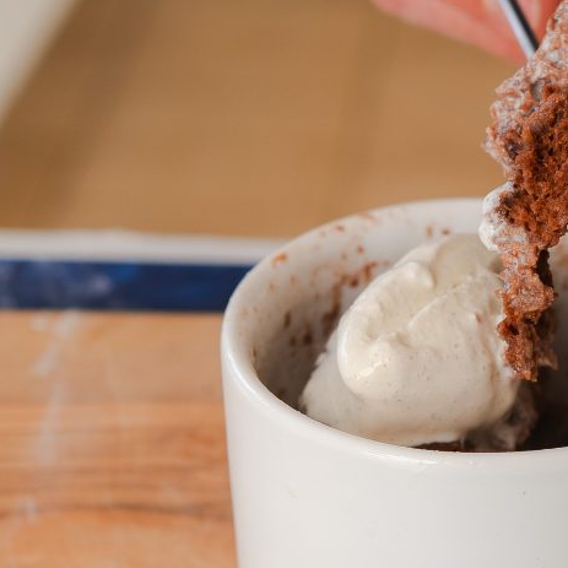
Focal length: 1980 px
[request] What does the scoop of ice cream seen at <420, 351> measure across, in centimetres? Tell me briefly.
[reply] Close to 3.5 centimeters.
[request] which one is more distant the metal spoon seen at <531, 47> or the scoop of ice cream seen at <420, 351>
Tell me briefly.
[reply] It's the metal spoon.
